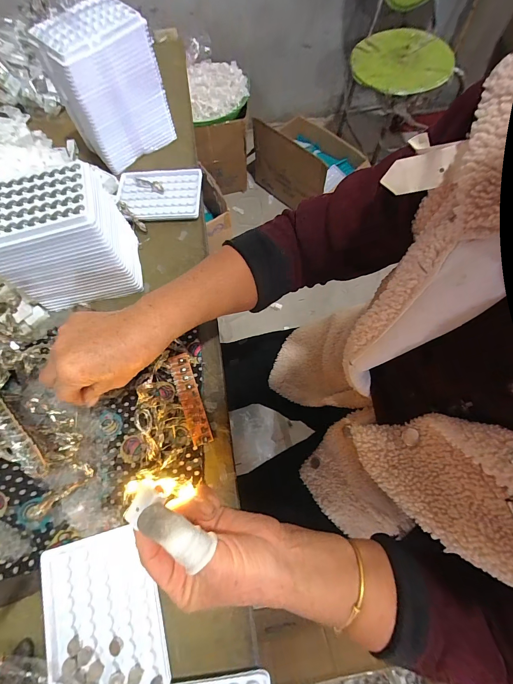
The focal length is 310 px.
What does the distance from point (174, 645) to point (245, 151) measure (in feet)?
4.823

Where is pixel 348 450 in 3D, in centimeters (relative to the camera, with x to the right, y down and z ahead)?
(12.0, 14.0, 40.4)

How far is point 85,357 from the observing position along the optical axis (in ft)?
0.877

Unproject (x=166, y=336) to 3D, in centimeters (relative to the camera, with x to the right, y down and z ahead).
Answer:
(-8.4, -0.5, 29.3)

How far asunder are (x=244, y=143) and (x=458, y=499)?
1.396 meters

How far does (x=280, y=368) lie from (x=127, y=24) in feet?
1.717

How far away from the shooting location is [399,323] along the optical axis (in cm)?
24.6

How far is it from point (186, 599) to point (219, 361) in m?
0.225

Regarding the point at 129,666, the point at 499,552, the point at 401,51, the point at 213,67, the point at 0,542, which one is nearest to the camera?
the point at 499,552

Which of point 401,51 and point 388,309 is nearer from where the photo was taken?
point 388,309

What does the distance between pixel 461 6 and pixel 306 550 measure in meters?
1.780

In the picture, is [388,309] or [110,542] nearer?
[388,309]

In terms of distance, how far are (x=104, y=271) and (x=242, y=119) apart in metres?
1.085

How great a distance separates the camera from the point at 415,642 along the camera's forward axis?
23.5cm

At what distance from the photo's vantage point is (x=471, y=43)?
1212mm

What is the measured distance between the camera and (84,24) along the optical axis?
1.295 ft

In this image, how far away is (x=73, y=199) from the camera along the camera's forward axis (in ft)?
1.070

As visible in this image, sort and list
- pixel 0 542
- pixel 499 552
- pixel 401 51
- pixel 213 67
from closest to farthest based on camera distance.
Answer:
pixel 499 552
pixel 0 542
pixel 401 51
pixel 213 67

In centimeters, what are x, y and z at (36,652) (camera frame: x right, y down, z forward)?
(-19.6, 27.7, 28.0)

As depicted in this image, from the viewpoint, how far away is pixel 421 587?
0.257m

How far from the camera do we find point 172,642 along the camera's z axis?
0.283 metres

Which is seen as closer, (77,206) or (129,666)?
(129,666)

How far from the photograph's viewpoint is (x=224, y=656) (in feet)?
0.916
